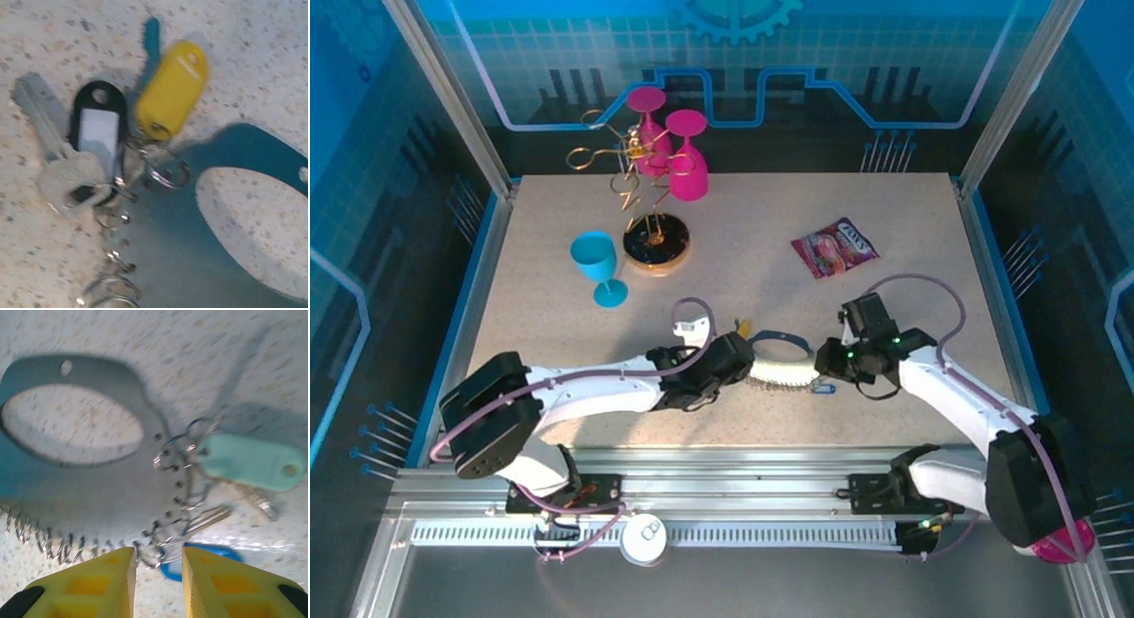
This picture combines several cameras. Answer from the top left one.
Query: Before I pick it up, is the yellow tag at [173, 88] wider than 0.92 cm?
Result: yes
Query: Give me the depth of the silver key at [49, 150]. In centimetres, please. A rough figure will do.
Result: 16 cm
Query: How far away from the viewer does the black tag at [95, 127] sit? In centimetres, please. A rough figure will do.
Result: 17 cm
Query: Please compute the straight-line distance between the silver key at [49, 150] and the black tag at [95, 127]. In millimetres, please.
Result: 21 mm
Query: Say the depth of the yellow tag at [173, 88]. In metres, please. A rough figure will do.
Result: 0.18 m
